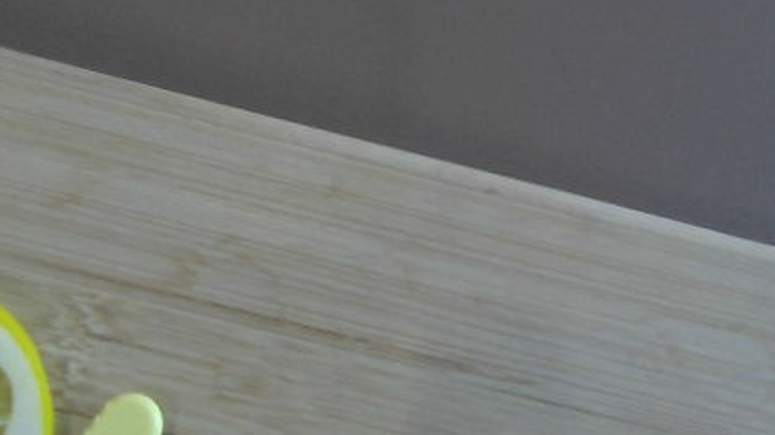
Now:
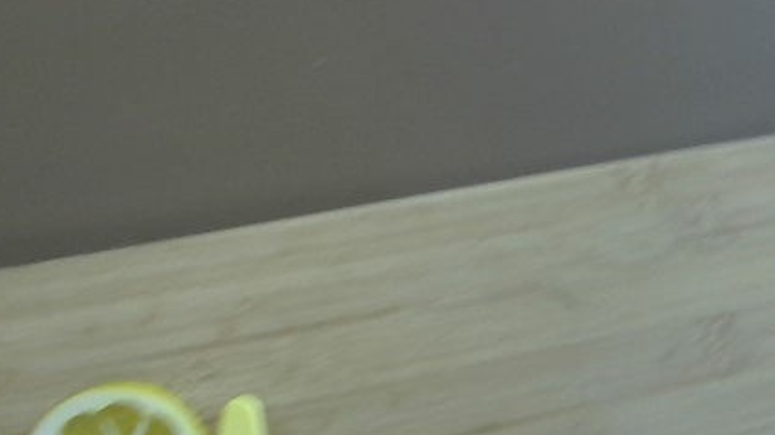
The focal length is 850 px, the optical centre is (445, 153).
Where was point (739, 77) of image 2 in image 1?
out of view
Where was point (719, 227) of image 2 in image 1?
out of view
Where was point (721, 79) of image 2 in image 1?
out of view
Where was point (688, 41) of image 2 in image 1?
out of view
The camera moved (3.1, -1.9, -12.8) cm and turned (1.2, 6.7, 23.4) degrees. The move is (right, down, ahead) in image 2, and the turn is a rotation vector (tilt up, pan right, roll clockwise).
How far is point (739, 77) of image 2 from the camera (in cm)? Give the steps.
Same point in image 1: out of view, so can't triangulate
Depth by eye ≈ 35.3 cm
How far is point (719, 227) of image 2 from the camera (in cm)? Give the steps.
Same point in image 1: out of view, so can't triangulate
Depth by eye ≈ 32.6 cm
